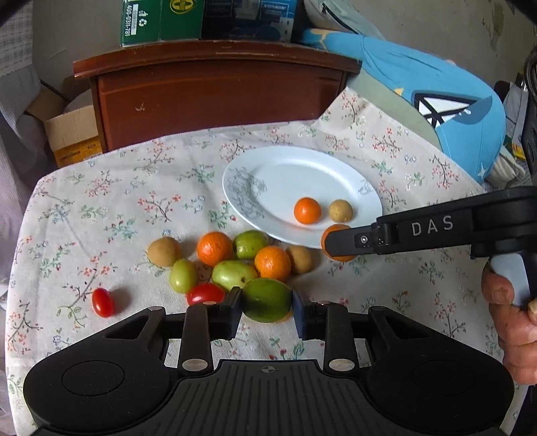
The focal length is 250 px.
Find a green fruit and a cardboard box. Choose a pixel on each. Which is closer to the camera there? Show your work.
Green fruit: at (265, 298), depth ~ 13.7 cm
Cardboard box: at (71, 132), depth ~ 35.1 cm
Comparison: 13.7 < 35.1
Closer: green fruit
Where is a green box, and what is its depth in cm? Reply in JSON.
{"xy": [180, 24], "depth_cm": 23.1}
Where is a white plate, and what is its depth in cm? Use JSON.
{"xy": [263, 183], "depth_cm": 31.4}
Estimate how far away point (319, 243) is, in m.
0.241
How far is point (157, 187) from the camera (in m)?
0.289
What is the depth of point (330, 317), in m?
0.091
